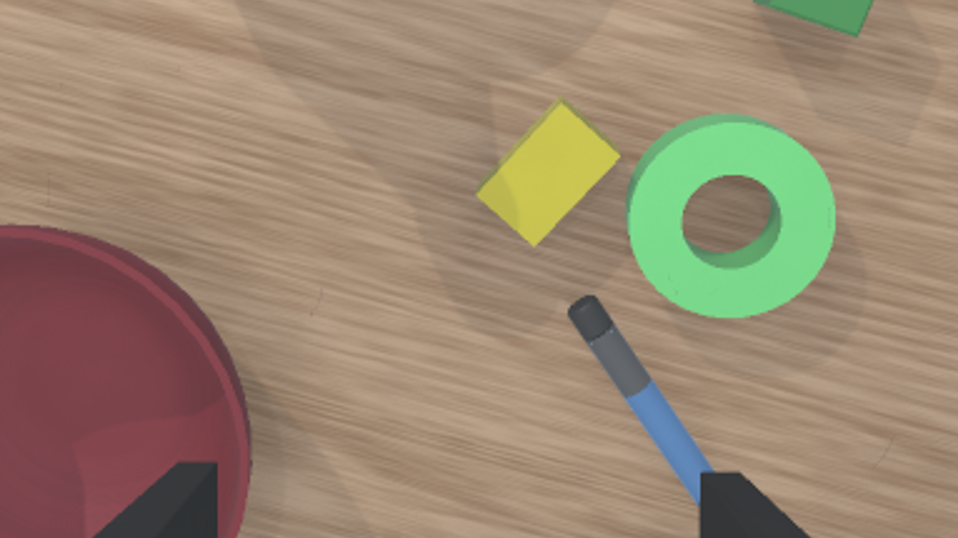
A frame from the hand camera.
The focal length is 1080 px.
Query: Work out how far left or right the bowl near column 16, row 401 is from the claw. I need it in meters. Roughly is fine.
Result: left 0.17 meters
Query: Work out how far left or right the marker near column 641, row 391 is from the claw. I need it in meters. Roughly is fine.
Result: right 0.06 meters
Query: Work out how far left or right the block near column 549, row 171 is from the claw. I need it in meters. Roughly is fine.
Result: right 0.03 meters
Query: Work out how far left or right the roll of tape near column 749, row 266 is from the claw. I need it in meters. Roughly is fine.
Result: right 0.10 meters
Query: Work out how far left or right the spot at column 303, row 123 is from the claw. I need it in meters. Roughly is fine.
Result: left 0.05 meters
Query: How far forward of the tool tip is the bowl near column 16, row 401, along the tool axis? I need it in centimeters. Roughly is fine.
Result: around 26 centimeters
